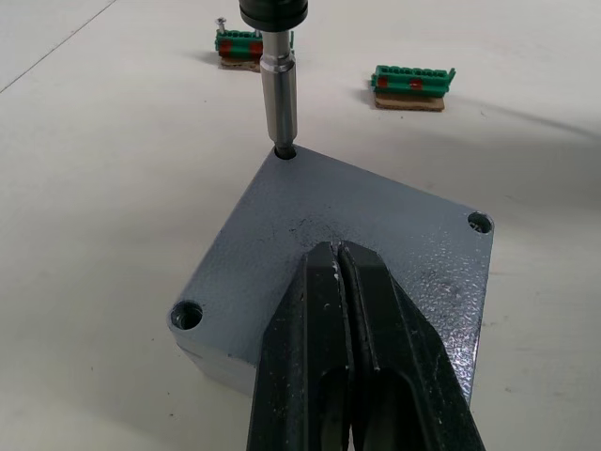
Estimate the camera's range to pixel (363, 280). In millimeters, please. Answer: 75
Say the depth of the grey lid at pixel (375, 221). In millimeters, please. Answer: 113
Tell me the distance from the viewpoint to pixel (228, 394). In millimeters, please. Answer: 117
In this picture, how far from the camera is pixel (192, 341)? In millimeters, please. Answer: 90
